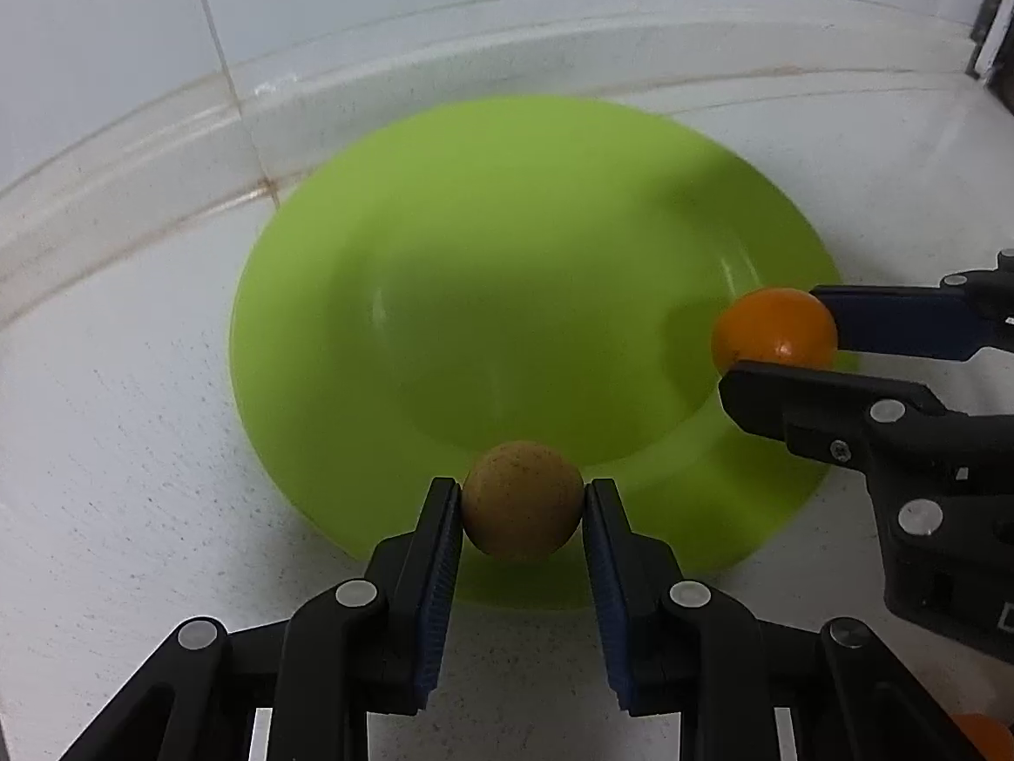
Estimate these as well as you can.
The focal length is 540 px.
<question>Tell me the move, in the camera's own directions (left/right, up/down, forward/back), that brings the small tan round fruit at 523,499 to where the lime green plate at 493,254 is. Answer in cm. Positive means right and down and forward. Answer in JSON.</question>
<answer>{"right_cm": -1.1, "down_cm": -6.6, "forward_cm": 9.5}</answer>
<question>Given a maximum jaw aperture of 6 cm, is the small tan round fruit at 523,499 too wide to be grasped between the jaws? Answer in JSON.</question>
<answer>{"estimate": false}</answer>
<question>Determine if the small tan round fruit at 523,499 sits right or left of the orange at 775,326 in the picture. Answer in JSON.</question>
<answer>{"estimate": "left"}</answer>
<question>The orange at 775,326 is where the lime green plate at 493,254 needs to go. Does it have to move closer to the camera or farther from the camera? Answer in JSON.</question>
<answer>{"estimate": "closer"}</answer>
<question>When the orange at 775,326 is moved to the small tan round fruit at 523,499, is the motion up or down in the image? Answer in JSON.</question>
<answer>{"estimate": "down"}</answer>
